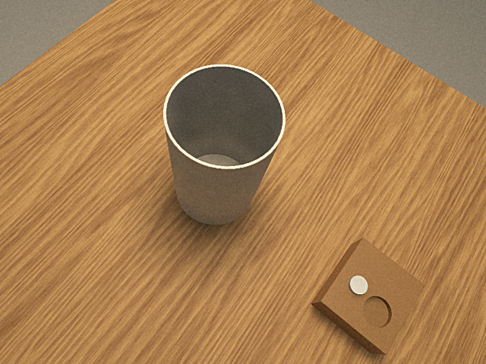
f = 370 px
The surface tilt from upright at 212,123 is 1°.
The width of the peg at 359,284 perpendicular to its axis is 2.3 centimetres.
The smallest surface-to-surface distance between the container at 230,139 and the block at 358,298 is 14.8 centimetres.
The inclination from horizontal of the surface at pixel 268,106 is 90°.
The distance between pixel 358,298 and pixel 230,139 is 26.9 centimetres.
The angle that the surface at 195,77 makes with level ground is 90°.
